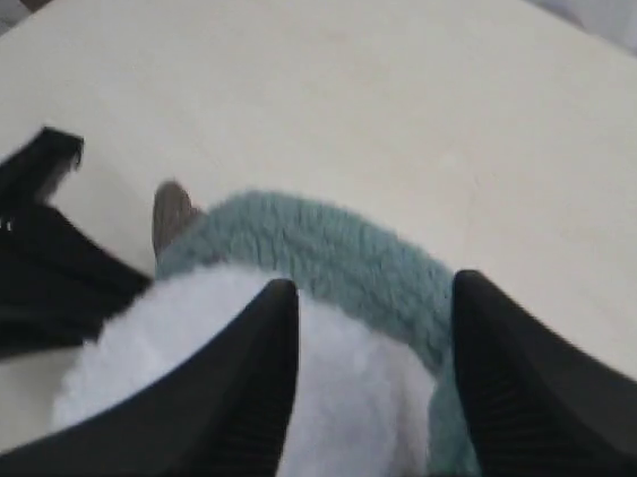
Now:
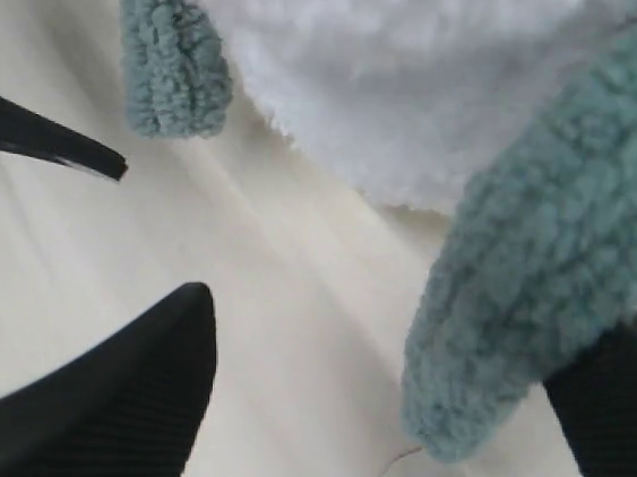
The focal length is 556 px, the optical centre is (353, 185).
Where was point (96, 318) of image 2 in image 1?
out of view
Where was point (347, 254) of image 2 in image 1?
out of view
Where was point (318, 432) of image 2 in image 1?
out of view
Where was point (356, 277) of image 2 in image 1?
out of view
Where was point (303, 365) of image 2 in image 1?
out of view
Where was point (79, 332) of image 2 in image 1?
out of view
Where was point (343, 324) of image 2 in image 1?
out of view
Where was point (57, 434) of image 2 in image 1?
on the gripper
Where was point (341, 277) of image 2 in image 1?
out of view
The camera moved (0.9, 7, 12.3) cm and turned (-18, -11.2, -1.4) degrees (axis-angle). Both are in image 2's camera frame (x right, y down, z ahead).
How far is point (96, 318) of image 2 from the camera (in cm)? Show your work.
Same point in image 1: out of view, so can't triangulate
Depth ~ 24.6 cm
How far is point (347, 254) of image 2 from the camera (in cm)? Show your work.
Same point in image 1: out of view, so can't triangulate
Depth ~ 21.5 cm
